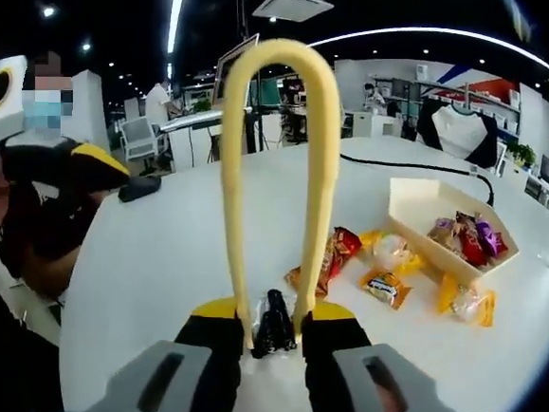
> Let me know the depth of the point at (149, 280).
5.9 inches.
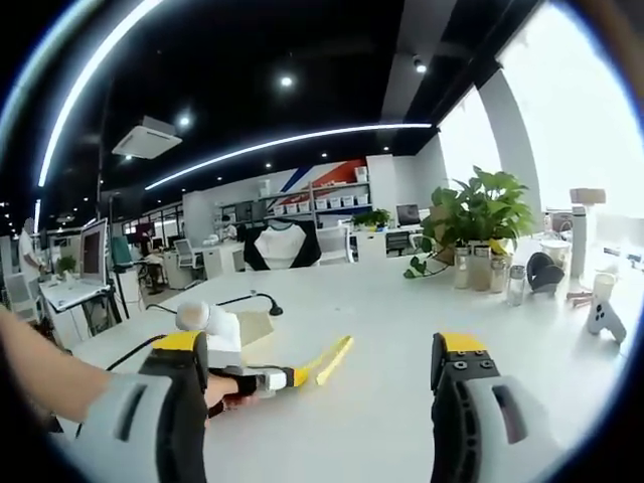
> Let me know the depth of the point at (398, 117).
124.6 inches.
